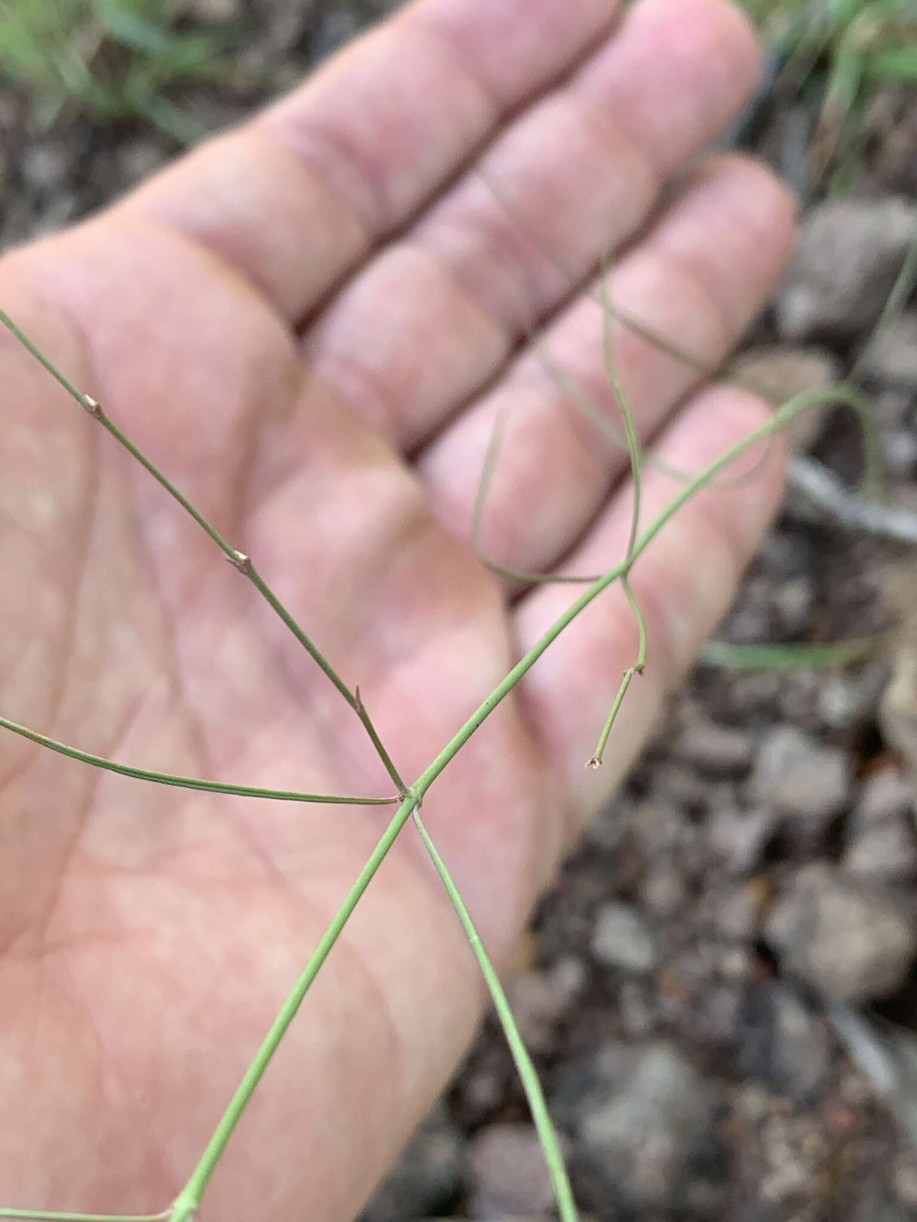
more remote of the pebble at column 647, row 1125 and the green plant stem at column 627, row 673: pebble
the pebble at column 647, row 1125 grasp width (millimetres): 39
3D distance between the green plant stem at column 627, row 673 and the pebble at column 647, row 1125 (millimetres): 158
the green plant stem at column 627, row 673 length (millimetres): 29
